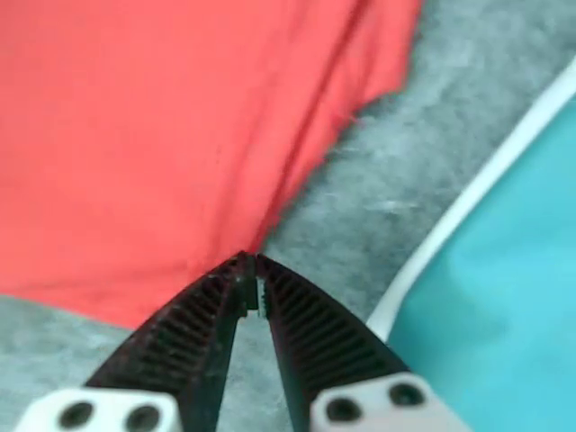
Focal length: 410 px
Query: How far does the camera sit from the teal shirt at (504, 298), in cm?
Result: 11.6 centimeters
Query: Range to the white strip at (468, 199), in cm?
Result: 12.6 centimeters
Query: Point (39, 220) — depth, in cm?
Result: 13.0 centimeters
Query: Say the depth of point (540, 153). Answer in cm.
Result: 11.4 centimeters
Query: Estimate the camera's range to point (347, 228). Answer in cm.
Result: 13.6 centimeters
